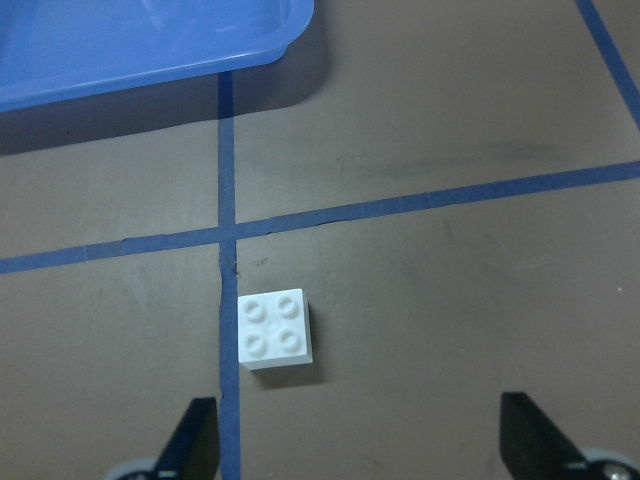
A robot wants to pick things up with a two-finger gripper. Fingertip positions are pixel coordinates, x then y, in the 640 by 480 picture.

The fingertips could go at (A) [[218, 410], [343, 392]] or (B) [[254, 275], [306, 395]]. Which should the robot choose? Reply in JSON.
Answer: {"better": "B", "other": "misses"}

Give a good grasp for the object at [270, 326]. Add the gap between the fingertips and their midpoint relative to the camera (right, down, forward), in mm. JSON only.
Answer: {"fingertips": [[224, 338], [332, 326]], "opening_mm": 54, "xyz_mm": [-22, 45, 229]}

